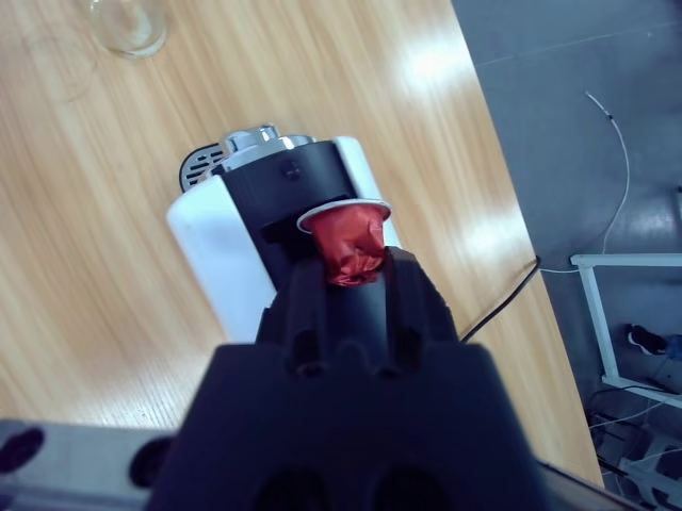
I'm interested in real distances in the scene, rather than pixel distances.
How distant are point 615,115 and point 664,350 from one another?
1.36m

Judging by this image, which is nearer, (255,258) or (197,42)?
(255,258)

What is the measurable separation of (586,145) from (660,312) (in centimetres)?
119.3

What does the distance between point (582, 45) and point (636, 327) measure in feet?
5.24

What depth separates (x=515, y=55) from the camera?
147.3 centimetres

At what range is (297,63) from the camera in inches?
13.60

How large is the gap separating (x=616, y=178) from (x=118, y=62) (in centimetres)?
229.0

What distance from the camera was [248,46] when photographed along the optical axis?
0.33m

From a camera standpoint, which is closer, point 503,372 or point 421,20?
point 421,20

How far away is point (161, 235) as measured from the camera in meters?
0.30

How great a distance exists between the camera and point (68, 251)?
27.2 centimetres

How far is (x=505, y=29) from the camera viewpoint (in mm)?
1451

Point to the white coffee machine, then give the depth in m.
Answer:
(240, 250), 0.126 m

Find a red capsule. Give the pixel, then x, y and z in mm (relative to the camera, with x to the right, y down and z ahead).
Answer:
[348, 243], at (0, -10, 114)

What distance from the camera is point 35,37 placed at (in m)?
0.26

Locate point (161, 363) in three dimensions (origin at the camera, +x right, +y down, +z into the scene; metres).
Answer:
(-0.178, 0.088, 0.299)

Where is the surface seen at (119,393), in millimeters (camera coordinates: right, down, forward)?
(-210, 112, 286)

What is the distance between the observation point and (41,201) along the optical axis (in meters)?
0.26

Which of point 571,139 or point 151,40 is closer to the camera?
point 151,40
